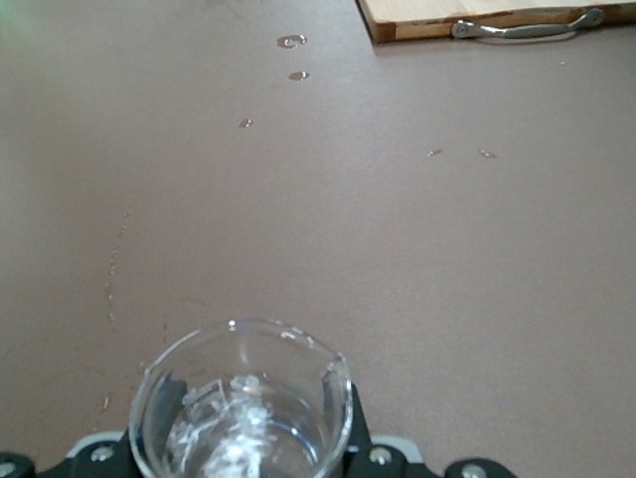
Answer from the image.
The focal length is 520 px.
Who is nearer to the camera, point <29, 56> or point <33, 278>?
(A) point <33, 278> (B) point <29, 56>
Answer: A
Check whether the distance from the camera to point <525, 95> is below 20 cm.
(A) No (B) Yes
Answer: A
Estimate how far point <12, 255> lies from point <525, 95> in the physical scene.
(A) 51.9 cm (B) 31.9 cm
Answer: B
